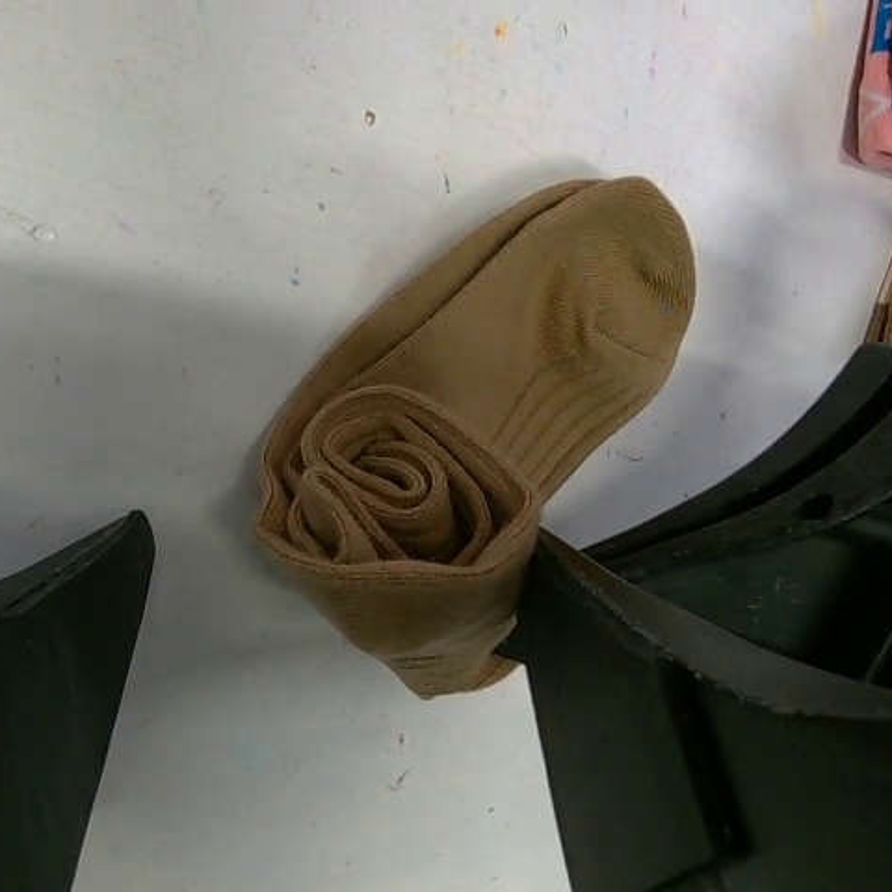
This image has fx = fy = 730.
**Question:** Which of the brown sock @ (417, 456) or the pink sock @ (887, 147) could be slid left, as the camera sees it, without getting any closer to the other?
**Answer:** the brown sock

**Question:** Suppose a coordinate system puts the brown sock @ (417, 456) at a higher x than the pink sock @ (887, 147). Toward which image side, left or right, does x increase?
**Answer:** left

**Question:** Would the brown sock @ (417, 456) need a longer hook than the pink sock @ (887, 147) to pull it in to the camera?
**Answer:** no

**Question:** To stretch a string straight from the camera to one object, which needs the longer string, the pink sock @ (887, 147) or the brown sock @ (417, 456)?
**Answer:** the pink sock

